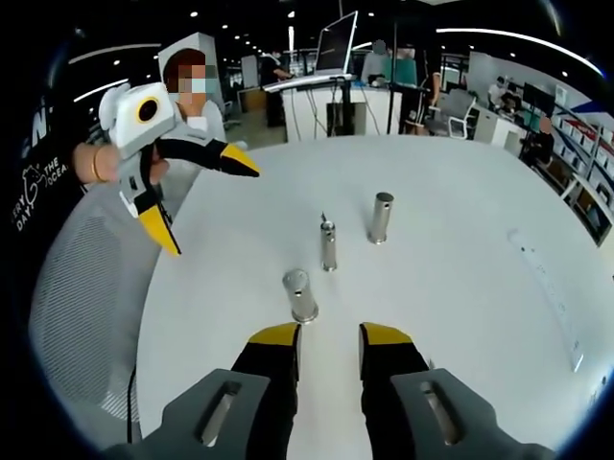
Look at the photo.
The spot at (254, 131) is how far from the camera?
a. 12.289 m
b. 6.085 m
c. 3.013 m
c
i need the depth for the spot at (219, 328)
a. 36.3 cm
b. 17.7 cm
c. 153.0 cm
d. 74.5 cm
b
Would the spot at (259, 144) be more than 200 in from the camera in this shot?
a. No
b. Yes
a
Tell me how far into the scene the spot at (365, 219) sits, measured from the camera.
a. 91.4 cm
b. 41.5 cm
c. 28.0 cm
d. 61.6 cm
c
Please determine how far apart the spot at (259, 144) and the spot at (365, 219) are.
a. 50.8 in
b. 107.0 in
b
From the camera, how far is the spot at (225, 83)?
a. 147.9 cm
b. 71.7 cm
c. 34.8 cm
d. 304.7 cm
d
